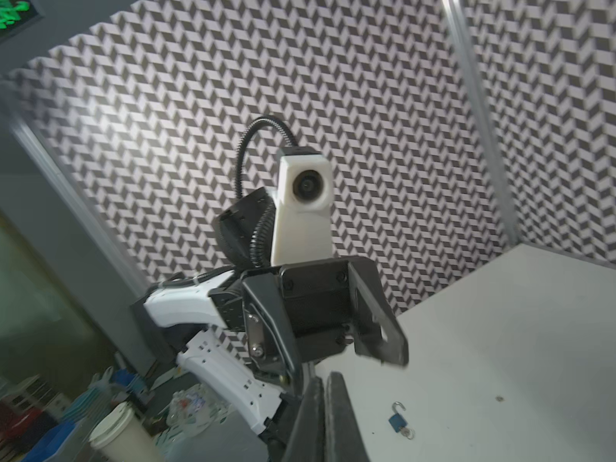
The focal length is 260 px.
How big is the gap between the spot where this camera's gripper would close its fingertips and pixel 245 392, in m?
0.419

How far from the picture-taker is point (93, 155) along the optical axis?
24.97 inches

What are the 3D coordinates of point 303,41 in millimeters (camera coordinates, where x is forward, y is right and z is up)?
(631, -6, 418)

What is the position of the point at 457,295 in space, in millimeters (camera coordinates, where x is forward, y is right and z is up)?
(660, 399, -162)

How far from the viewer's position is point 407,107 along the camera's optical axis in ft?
2.226

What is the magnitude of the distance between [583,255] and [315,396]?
841mm

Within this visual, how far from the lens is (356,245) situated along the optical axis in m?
0.732

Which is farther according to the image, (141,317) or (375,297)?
(141,317)

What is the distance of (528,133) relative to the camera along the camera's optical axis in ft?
1.965

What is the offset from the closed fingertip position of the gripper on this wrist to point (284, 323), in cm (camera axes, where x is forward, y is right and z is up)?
(3.7, -1.5, 1.1)

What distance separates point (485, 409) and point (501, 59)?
687 millimetres

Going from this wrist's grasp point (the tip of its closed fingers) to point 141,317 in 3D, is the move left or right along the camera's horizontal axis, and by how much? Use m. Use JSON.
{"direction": "left", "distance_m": 0.273}

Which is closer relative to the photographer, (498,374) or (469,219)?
(498,374)

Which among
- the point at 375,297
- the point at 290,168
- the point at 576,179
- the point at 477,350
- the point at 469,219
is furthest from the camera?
the point at 469,219

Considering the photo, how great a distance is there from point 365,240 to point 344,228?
0.231 feet

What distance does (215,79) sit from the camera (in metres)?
0.630

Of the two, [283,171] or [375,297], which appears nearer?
[375,297]

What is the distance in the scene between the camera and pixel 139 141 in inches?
25.10

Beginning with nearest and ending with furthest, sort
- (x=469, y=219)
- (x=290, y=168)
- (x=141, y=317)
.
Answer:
(x=290, y=168) → (x=141, y=317) → (x=469, y=219)

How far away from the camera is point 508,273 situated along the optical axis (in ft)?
2.092

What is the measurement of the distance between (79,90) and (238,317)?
0.648 m

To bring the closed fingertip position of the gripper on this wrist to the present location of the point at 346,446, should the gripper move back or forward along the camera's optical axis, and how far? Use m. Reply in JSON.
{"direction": "back", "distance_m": 0.036}

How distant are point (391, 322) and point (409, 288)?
70.6 cm

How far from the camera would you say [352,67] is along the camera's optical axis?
651mm

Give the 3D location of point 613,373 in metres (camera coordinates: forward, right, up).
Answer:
(0.353, 0.462, -0.201)

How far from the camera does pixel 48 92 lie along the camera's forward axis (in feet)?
1.995

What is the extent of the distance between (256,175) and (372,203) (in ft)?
1.045
